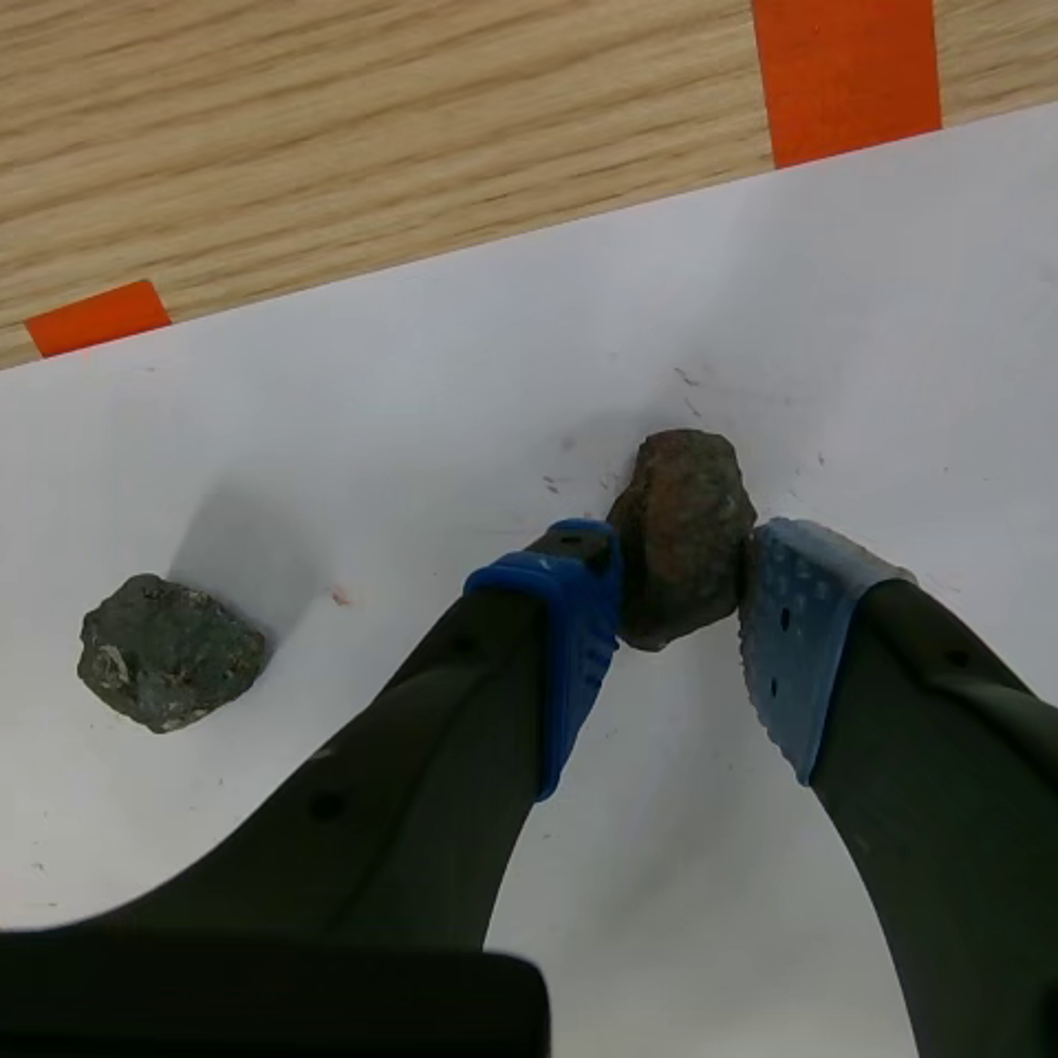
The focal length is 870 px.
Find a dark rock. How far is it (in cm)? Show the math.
Position in the image: (168, 655)
Endpoints: (99, 606), (228, 701)
Size in the image = √((228 − 99)² + (701 − 606)²) = 160 px
True size ≈ 2.3 cm
Distance from the camera = focal length × true size / size in the image = 870 × 2.3 / 160 = 12.5 cm
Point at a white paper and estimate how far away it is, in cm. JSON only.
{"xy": [962, 342], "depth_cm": 11.5}
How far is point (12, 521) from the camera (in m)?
0.13
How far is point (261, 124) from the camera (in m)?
0.11
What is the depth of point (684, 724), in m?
0.14
